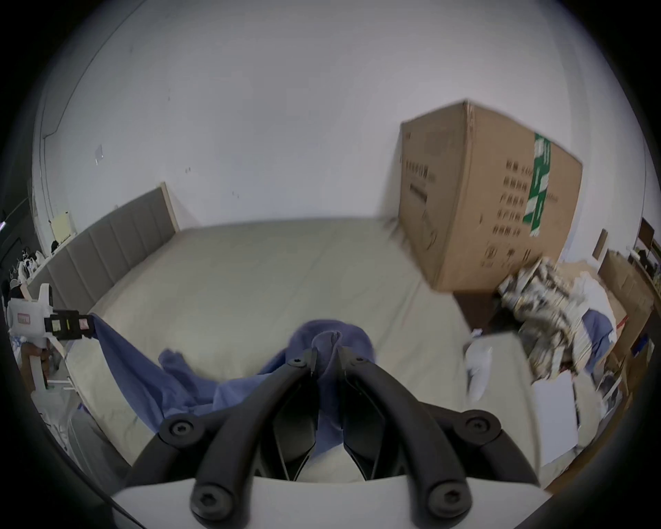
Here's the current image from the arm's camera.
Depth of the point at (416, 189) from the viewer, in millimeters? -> 680 mm
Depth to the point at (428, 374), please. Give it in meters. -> 0.318 m
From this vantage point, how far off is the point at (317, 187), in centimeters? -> 97.4 cm
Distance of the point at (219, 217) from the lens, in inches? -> 44.1 in
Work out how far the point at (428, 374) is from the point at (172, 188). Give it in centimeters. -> 166.1 cm
